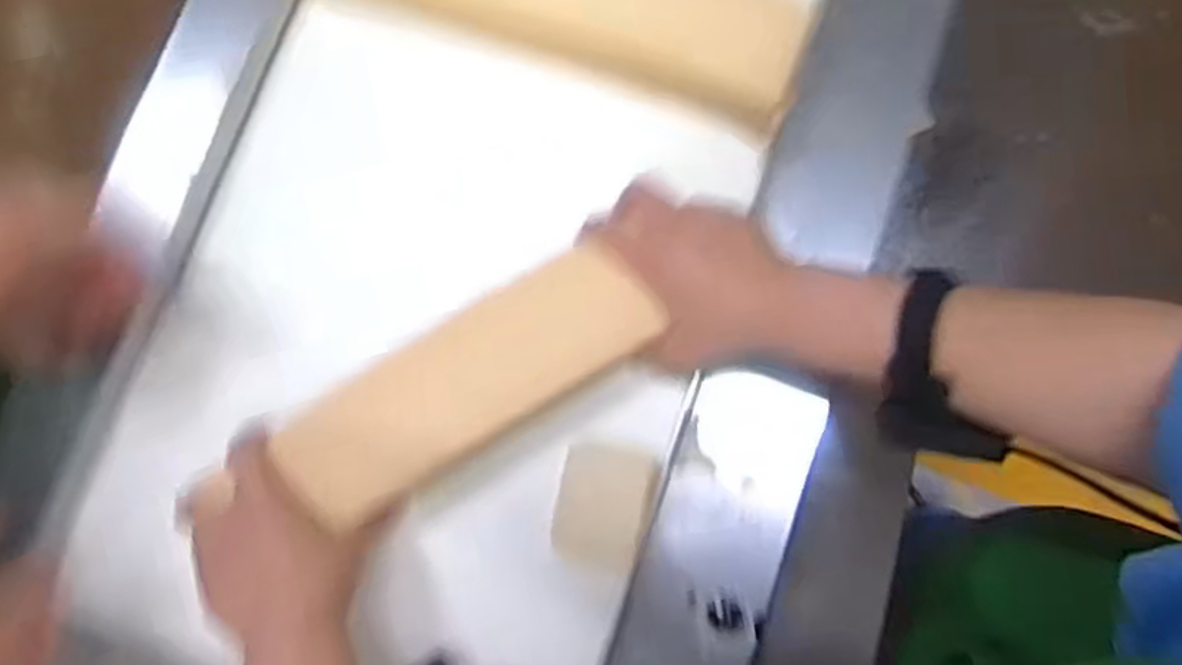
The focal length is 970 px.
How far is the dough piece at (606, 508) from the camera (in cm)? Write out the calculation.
Endpoints: (620, 445), (590, 570)
True size ~ 8.1 cm
Apparent size = sqrt((620 - 590)**2 + (570 - 445)**2) = 129 px
Distance = focal length * true size / apparent size = 970 * 8.1 / 129 = 60.9 cm
